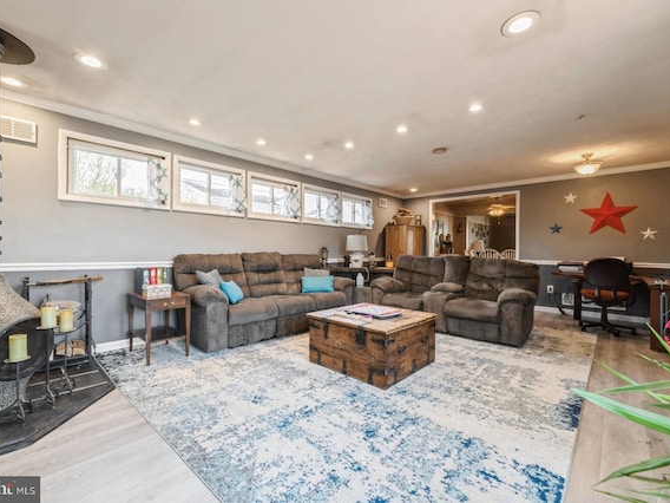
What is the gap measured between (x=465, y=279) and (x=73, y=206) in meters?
4.80

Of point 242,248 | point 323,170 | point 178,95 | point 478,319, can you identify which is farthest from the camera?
point 323,170

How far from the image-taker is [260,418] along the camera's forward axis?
2170mm

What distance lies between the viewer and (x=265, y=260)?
4715 mm

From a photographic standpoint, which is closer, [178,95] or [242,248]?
[178,95]

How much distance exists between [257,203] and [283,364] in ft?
8.92

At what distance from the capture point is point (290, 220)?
5.45 meters

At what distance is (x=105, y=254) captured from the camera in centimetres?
355

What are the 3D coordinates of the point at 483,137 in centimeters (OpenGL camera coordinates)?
(176, 135, -394)

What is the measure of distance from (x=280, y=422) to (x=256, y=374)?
810 millimetres

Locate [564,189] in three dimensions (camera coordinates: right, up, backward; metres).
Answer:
(3.99, 1.08, -5.75)

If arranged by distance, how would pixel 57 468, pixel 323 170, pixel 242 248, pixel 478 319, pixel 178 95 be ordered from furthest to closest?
pixel 323 170, pixel 242 248, pixel 478 319, pixel 178 95, pixel 57 468

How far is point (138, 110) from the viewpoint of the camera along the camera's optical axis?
11.1 feet

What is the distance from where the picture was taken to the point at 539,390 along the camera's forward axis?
2593 millimetres

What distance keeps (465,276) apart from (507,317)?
3.60ft

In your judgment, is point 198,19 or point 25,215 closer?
point 198,19

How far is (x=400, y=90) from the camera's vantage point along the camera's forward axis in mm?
2851

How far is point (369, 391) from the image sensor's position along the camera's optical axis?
2.56m

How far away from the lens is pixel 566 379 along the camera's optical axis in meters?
2.80

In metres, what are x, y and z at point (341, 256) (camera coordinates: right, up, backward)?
(0.13, -0.10, -6.42)

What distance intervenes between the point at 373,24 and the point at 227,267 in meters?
3.20

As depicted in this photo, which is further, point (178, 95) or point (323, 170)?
point (323, 170)

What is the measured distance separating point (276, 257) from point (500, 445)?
11.8 feet
